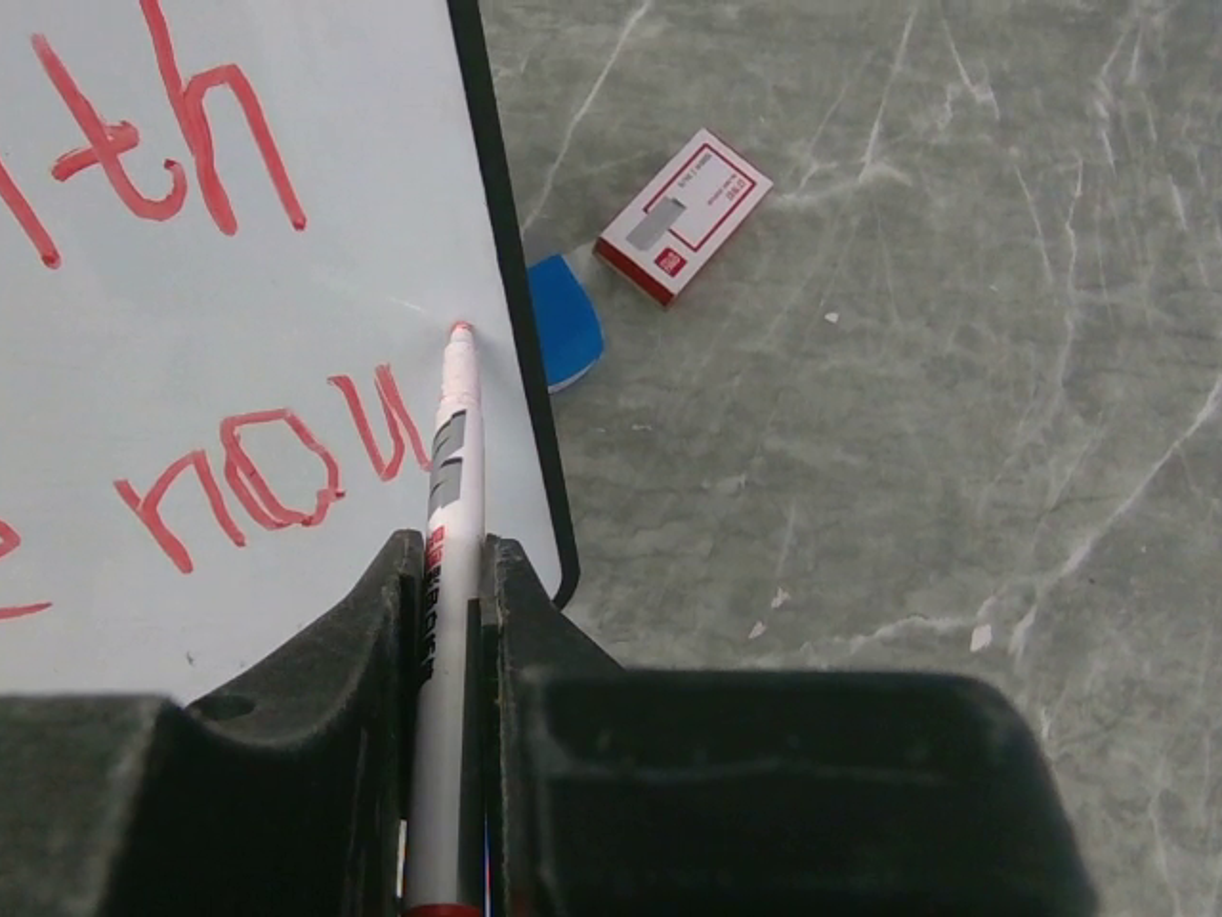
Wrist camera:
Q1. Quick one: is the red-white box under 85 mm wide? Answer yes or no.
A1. yes

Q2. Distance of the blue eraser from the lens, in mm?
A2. 297 mm

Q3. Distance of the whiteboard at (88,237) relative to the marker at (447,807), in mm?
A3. 117 mm

